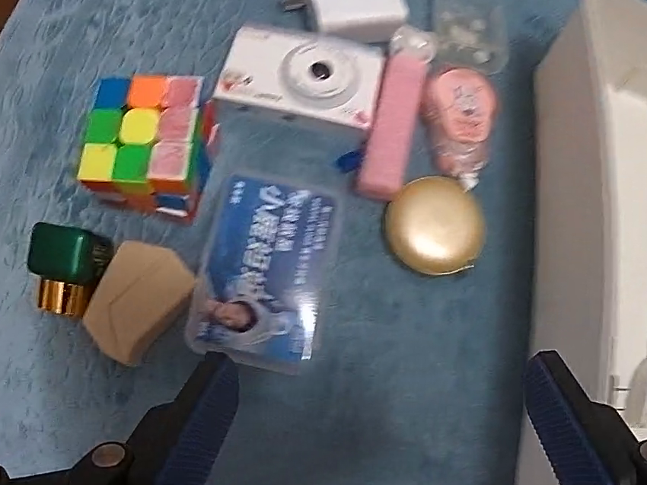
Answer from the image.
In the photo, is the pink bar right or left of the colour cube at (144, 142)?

right

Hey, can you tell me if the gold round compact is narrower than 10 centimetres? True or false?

True.

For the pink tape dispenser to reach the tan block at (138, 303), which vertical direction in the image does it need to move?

down

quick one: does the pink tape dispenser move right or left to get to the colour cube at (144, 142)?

left

